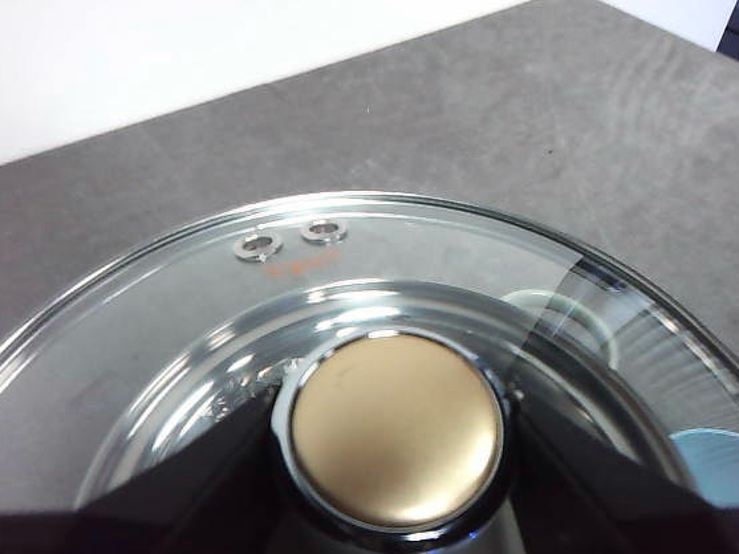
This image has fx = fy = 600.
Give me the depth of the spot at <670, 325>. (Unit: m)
0.167 meters
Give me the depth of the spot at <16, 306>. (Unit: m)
0.476 meters
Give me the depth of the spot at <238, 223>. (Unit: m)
0.201 meters
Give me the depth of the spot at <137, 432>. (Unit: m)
0.168 meters
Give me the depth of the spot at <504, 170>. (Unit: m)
0.602 meters
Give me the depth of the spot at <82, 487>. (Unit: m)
0.162 meters
